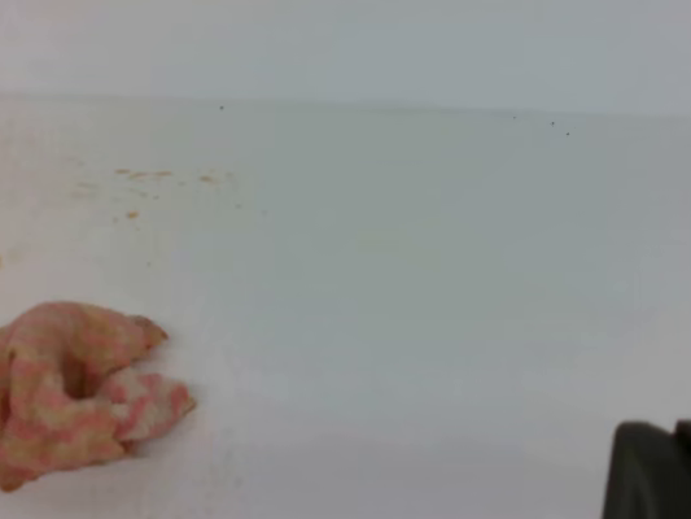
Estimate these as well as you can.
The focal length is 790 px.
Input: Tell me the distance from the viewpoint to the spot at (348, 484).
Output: 31.0 cm.
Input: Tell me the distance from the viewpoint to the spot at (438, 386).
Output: 35.5 cm.
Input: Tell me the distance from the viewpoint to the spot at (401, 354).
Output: 37.0 cm.
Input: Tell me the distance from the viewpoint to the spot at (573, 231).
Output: 46.2 cm.
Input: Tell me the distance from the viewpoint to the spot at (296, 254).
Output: 43.1 cm.
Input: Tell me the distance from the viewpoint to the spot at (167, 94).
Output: 57.8 cm.
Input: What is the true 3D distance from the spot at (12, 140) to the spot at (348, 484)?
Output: 33.8 cm.
